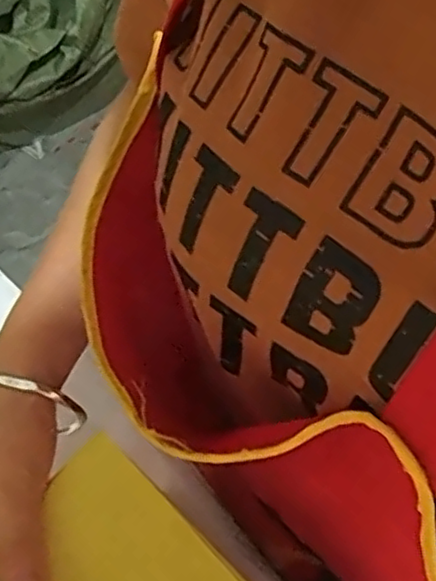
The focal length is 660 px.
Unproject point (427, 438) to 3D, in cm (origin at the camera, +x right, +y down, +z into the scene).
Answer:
(5.1, 3.6, 17.0)

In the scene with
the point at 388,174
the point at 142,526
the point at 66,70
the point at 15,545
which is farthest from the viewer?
the point at 66,70

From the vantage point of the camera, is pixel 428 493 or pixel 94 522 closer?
pixel 428 493

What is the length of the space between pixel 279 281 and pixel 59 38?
1.62 m

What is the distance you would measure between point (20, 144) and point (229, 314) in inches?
67.71

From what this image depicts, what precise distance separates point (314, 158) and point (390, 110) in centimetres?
2.3

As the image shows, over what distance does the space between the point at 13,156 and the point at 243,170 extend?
1.75 m

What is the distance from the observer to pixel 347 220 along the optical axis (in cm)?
16.9

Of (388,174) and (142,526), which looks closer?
(388,174)

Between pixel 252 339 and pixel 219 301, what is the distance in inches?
0.60

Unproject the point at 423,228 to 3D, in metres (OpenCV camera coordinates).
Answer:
(0.050, -0.015, 0.160)

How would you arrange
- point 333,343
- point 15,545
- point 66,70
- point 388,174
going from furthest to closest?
point 66,70
point 15,545
point 333,343
point 388,174

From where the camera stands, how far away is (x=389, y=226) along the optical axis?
6.48 inches

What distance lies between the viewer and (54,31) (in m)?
1.63

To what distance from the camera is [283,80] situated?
0.549 feet

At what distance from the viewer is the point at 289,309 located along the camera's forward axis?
18.5 cm

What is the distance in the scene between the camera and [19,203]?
1729mm

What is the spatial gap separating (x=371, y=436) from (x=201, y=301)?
6.3 centimetres

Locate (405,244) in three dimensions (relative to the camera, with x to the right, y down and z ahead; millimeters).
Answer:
(46, -12, 163)

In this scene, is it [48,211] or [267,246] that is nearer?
[267,246]

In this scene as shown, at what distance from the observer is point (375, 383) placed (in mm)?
180

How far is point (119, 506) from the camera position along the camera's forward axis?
29.7cm

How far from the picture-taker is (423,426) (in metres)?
0.17
